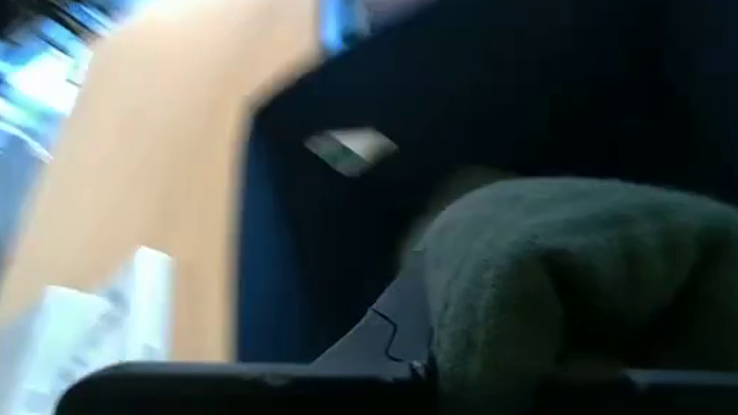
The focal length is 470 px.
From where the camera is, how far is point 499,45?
10.20 inches

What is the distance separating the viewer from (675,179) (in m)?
0.27

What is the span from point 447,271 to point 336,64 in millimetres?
205

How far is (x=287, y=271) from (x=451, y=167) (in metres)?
0.13

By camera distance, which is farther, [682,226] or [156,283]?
[156,283]

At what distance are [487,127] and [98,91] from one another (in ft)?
3.53

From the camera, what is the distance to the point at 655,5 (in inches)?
9.71

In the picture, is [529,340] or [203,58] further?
[203,58]

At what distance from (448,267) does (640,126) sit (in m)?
0.27

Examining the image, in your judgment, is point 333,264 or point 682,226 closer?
point 682,226

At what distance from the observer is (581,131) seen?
30.1cm

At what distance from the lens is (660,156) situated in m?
0.28

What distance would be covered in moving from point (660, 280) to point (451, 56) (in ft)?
0.70

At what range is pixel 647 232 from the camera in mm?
75

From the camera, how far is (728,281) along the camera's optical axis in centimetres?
7.6

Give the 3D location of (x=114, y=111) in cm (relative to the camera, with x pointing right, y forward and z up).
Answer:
(-53.4, 99.7, 20.2)

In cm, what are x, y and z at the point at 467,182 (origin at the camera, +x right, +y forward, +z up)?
(6.8, 32.0, 1.7)

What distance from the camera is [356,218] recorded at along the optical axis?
1.064 feet

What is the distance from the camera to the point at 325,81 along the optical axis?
0.27 metres

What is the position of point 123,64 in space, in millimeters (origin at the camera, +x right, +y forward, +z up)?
(-564, 1086, 330)

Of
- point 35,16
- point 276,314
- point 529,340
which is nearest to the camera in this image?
point 529,340

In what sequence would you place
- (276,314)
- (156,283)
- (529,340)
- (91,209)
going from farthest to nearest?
(91,209) → (156,283) → (276,314) → (529,340)

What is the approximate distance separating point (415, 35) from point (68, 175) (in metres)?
0.96
